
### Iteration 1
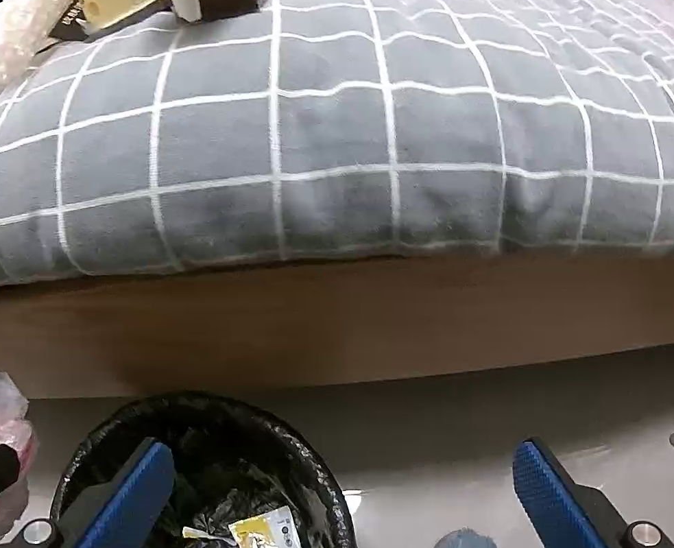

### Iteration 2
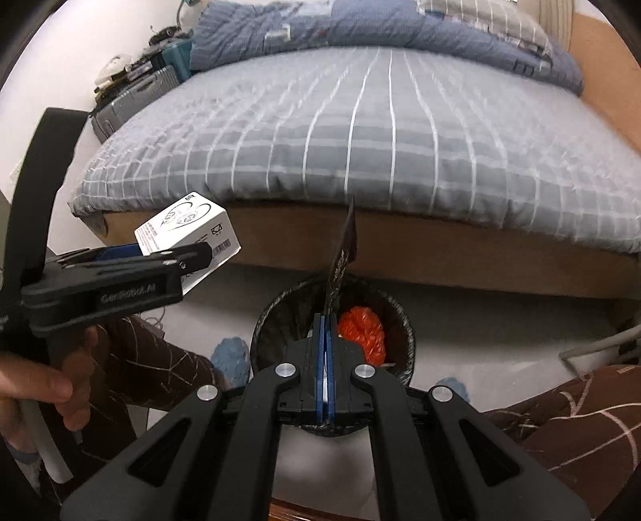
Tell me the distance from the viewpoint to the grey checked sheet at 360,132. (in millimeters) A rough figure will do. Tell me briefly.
I'd say 258 mm.
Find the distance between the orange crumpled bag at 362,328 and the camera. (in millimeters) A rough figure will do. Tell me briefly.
That's 453 mm.
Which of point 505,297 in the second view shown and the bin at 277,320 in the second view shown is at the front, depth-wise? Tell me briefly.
Pretty sure it's the bin at 277,320 in the second view shown.
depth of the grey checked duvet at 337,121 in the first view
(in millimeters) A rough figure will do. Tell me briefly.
It's 163 mm away.
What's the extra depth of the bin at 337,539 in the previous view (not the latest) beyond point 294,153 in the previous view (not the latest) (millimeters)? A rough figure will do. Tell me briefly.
Approximately 113 mm.
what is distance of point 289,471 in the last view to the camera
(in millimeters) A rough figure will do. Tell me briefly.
Depth: 459 mm.
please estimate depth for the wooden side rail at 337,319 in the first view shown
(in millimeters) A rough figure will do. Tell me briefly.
About 268 mm.
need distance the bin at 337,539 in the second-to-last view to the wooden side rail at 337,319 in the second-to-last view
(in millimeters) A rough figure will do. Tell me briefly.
It's about 171 mm.
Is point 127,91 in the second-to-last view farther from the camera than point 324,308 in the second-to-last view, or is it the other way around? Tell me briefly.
I think point 324,308 in the second-to-last view.
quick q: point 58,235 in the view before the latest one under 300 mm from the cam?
yes
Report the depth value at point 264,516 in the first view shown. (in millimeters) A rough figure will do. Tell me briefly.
That's 492 mm.
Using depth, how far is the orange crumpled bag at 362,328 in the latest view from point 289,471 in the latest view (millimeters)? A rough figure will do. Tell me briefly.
roughly 447 mm
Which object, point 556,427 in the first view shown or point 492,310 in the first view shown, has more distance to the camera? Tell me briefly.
The farther one is point 556,427 in the first view shown.
